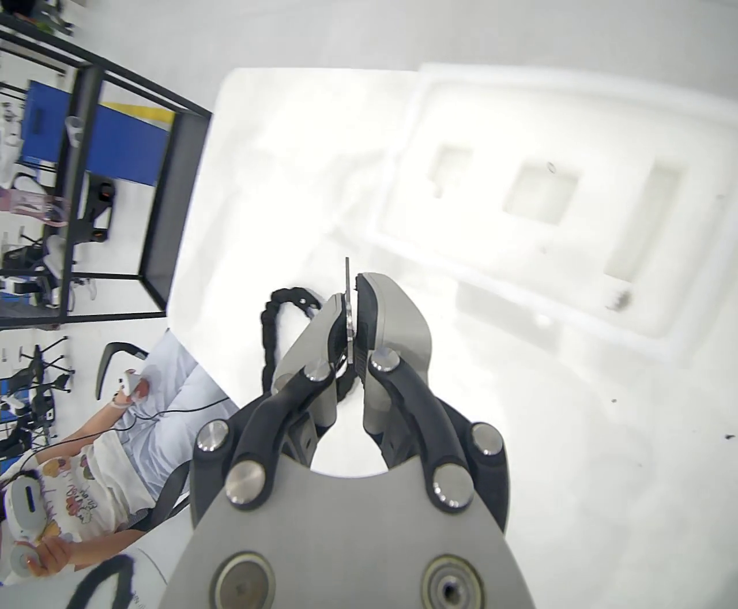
Prompt: Please tell me the depth of pixel (x=165, y=29) as seen from the camera. Use feet. No need to be exact.
Response: 7

Prompt: Tell me the distance from the viewpoint to pixel (x=119, y=30). Use feet. No need to be exact.
Response: 9

Prompt: Calculate the distance from pixel (x=299, y=22) to pixel (x=68, y=358). Use feet. No need to be exact.
Response: 16

Prompt: I'm wondering how far pixel (x=119, y=30) is from pixel (x=247, y=312). Use feet. No need to be exact.
Response: 15

Prompt: Give me the depth of pixel (x=68, y=358). Use feet. No need to be exact.
Response: 11

Prompt: From where this photo was taken, how far away is pixel (x=299, y=22) (feet)? No need to be exact.
Response: 4

Prompt: Which is more close to camera, pixel (x=422, y=335) or pixel (x=247, y=312)?
Response: pixel (x=422, y=335)

